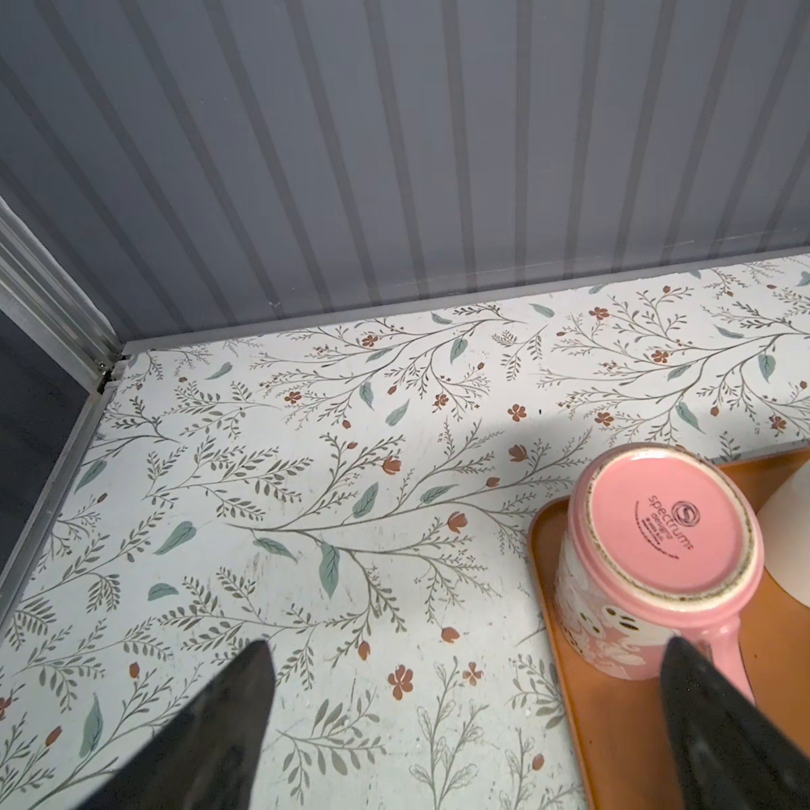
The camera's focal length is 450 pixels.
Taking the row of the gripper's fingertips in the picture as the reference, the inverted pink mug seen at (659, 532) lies above it.
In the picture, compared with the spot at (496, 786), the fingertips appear higher.
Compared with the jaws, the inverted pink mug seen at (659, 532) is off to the right.
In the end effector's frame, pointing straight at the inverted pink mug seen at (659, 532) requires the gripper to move down.
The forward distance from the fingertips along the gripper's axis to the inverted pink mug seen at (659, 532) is 0.098 metres.
